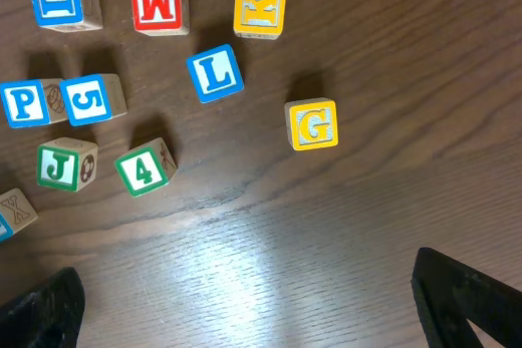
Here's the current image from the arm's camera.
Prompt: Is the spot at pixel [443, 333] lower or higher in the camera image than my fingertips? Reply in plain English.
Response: The spot at pixel [443, 333] is lower in the camera image.

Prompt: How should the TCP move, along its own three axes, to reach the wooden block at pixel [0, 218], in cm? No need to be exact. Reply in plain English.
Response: In the gripper's own frame, the offset from the fingertips to the wooden block at pixel [0, 218] is 18 centimeters left, 6 centimeters down and 13 centimeters forward.

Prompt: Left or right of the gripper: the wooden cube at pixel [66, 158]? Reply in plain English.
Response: Left!

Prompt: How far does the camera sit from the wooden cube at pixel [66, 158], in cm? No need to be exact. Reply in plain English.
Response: Its depth is about 23 centimeters.

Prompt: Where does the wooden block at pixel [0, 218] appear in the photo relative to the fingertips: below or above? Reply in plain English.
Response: The wooden block at pixel [0, 218] appears above the fingertips in the photo.

